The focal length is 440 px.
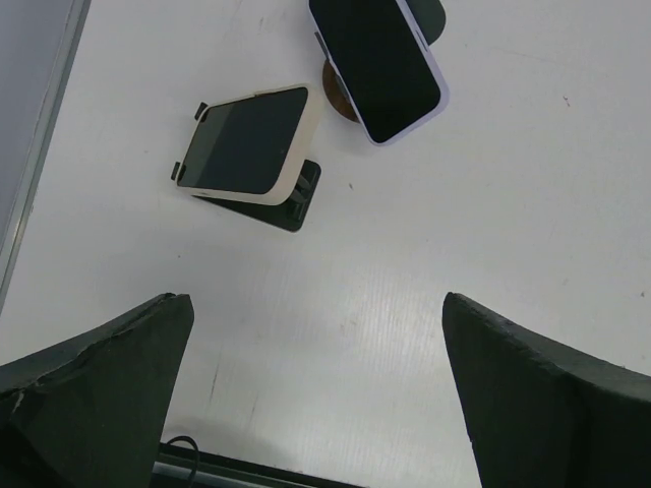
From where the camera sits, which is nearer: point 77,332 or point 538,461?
point 538,461

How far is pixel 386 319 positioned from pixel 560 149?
0.245 metres

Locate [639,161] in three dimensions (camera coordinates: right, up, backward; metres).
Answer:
(0.316, 0.083, -0.445)

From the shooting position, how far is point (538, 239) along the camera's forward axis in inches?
17.03

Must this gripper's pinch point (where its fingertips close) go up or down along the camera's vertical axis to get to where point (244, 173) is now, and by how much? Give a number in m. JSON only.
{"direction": "up", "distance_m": 0.065}

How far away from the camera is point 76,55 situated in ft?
1.430

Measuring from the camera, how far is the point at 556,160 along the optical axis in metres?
0.442

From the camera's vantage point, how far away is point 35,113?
434 millimetres

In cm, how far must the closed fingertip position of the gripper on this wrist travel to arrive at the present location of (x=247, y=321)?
28.0

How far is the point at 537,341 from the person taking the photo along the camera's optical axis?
0.099 metres

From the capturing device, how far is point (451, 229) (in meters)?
0.431

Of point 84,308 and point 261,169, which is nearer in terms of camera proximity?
point 261,169

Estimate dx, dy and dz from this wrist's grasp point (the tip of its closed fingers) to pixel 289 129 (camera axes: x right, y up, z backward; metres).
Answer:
(-0.017, 0.087, -0.110)

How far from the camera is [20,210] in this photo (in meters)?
0.425

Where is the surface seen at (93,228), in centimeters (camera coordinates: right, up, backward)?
(-22.4, 1.5, -41.9)

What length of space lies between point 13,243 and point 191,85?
233 mm

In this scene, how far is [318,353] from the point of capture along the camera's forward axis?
1.358 feet

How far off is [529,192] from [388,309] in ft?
0.598

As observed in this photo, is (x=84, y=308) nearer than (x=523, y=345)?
No

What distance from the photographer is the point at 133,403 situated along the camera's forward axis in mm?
106

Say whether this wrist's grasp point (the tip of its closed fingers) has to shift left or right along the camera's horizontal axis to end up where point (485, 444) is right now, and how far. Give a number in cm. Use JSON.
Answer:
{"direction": "right", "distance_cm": 4.4}

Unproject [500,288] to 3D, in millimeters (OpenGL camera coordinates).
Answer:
(169, -43, -426)

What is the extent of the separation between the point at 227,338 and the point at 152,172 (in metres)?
0.176

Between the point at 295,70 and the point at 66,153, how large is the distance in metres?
0.239

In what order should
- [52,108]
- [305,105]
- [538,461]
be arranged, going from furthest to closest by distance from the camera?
[52,108] → [305,105] → [538,461]

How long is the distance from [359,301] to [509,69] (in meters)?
0.280

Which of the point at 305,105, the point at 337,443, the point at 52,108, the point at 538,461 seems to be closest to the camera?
the point at 538,461
